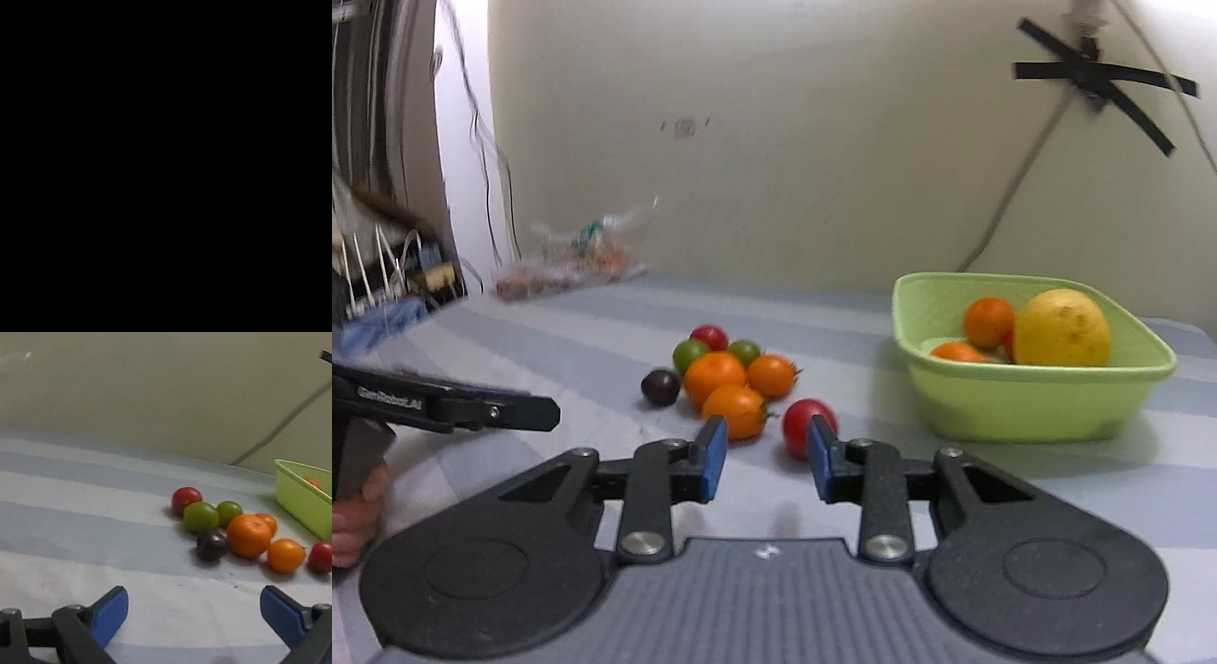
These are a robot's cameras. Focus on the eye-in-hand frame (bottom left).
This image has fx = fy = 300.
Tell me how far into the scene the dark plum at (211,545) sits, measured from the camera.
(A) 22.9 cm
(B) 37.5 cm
(A) 22.9 cm
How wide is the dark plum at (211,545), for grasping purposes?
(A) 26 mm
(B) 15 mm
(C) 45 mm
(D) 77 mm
(A) 26 mm
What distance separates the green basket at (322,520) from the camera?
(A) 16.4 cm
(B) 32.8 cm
(B) 32.8 cm
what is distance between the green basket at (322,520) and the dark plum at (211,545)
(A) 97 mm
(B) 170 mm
(B) 170 mm
